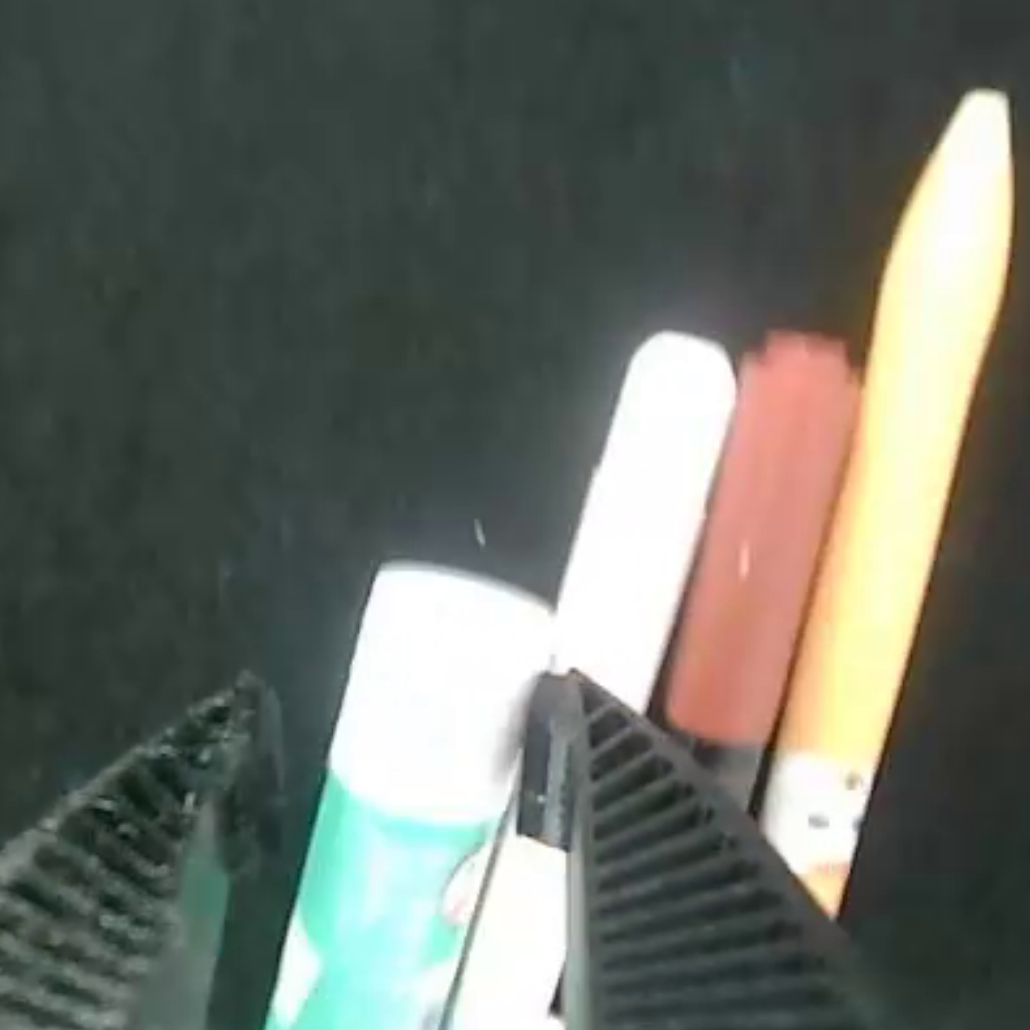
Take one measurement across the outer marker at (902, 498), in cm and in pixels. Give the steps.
Physical size ≈ 1.2 cm
Endpoints: (841, 482), (947, 510)
Size in the image = sqrt((947 - 841)^2 + (510 - 482)^2) = 110 px
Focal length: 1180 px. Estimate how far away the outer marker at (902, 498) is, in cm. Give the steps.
Depth = focal length * physical size / size in the image = 1180 * 1.2 / 110 = 12.9 cm
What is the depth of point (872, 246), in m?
0.125
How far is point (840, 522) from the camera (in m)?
0.127
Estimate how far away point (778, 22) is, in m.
0.120
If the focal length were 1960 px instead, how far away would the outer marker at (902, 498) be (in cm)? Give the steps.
Depth = focal length * physical size / size in the image = 1960 * 1.2 / 110 = 21.4 cm
